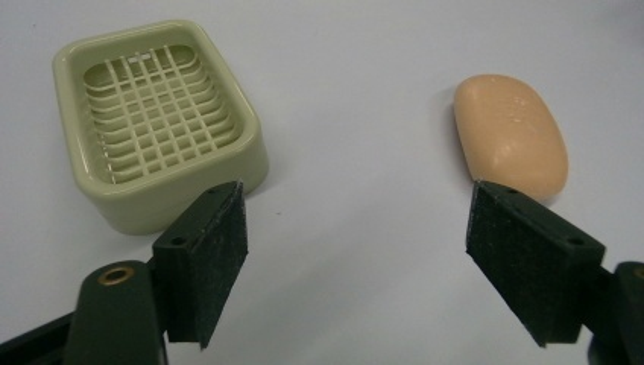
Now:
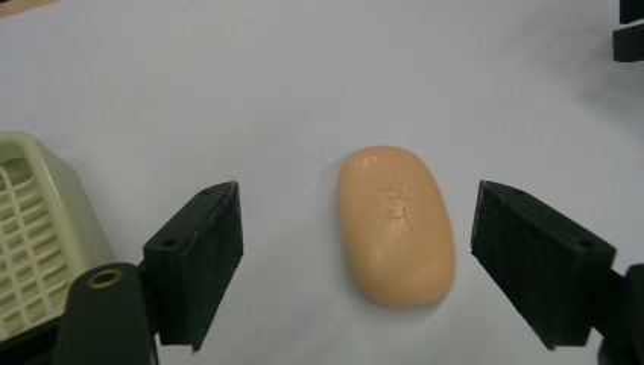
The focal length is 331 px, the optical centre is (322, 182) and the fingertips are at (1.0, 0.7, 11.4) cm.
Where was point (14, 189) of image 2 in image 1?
[178, 68]
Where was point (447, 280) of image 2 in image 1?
[561, 179]
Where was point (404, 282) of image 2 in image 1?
[526, 172]
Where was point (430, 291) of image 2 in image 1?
[548, 184]
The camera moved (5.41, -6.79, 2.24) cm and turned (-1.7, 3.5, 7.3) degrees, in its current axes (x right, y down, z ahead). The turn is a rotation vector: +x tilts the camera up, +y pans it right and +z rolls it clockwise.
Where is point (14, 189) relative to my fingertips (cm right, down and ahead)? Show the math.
In image 1: (178, 68)
Lens distortion: small
Without the rotation = (178, 68) rotated by (1.7, -3.5, -7.3) degrees = (137, 75)
Parallax in x = 137 − 14 = 123 px
Pixels from centre = 137 − 322 = -185 px
Depth = (focal length × move right − pixels from centre × move ahead) ÷ parallax = (331 × 5.41 − (-185) × 2.24) ÷ 123 = (1790.71 − (-414.4)) ÷ 123 = 2205.11 ÷ 123 = 17.9 cm
Right of the camera = (x − centre x) × depth ÷ focal length = (14 − 322) × 17.9 ÷ 331 = -16.7 cm
Down from the camera = (y − centre y) × depth ÷ focal length = (189 − 182) × 17.9 ÷ 331 = 0.4 cm
From the fingertips = (right, down, depth) − fingertips = (-16.7, 0.4, 17.9) − (1.0, 0.7, 11.4) = (-17.7, -0.3, 6.5) cm
Between the fingers? no
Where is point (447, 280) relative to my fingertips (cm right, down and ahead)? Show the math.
In image 1: (561, 179)
Lens distortion: small
Without the rotation = (561, 179) rotated by (1.7, -3.5, -7.3) degrees = (529, 142)
Parallax in y = 142 − 280 = -138 px
Pixels from centre = 142 − 182 = -40 px
Depth = (focal length × move down − pixels from centre × move ahead) ÷ parallax = (331 × (-6.79) − (-40) × 2.24) ÷ (-138) = (-2247.49 − (-89.6)) ÷ (-138) = -2157.89 ÷ (-138) = 15.6 cm
Right of the camera = (x − centre x) × depth ÷ focal length = (447 − 322) × 15.6 ÷ 331 = 5.9 cm
Down from the camera = (y − centre y) × depth ÷ focal length = (280 − 182) × 15.6 ÷ 331 = 4.6 cm
From the fingertips = (right, down, depth) − fingertips = (5.9, 4.6, 15.6) − (1.0, 0.7, 11.4) = (4.9, 3.9, 4.2) cm
Between the fingers? no
